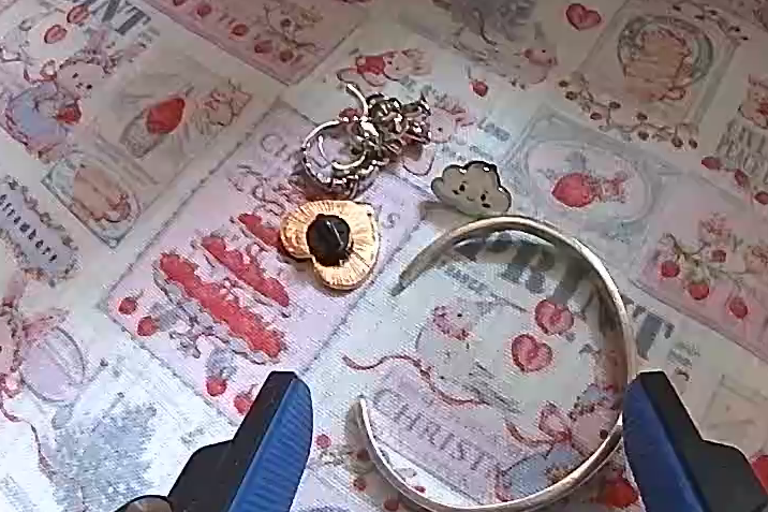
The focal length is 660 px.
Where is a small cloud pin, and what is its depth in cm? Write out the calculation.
Location: (470, 184)
Edge pixels: (435, 197), (504, 184)
Span in the image = sqrt((504 - 435)^2 + (197 - 184)^2) = 70 px
Actual span: about 1.7 cm
Distance = focal length * actual span / span in the image = 660 * 1.7 / 70 = 16.0 cm
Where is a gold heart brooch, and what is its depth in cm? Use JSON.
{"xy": [333, 243], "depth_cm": 14.9}
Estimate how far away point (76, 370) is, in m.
0.135
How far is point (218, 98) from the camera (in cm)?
17.2
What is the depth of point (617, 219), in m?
0.158
